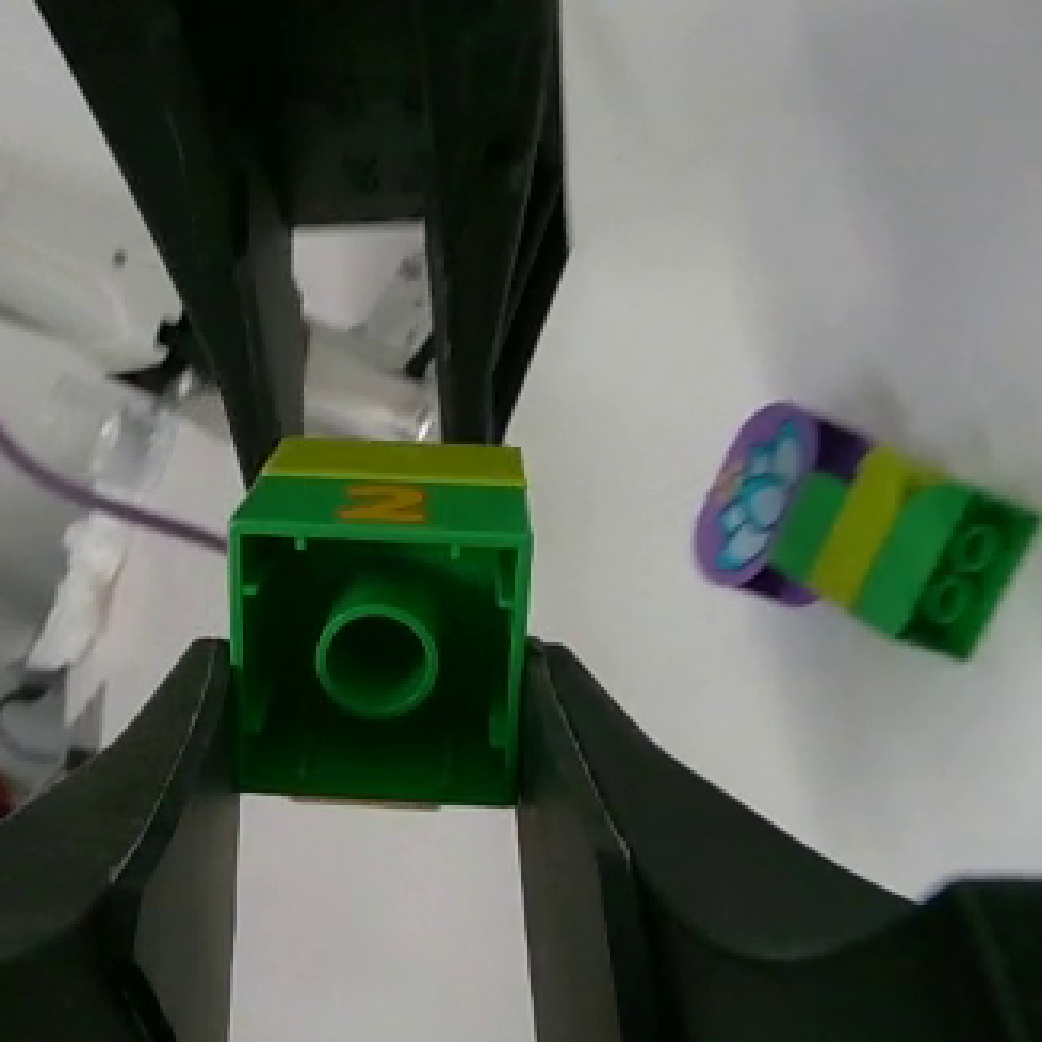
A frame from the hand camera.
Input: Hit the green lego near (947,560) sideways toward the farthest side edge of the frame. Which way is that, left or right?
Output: left
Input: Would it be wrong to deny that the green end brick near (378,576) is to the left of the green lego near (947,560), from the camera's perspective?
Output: yes
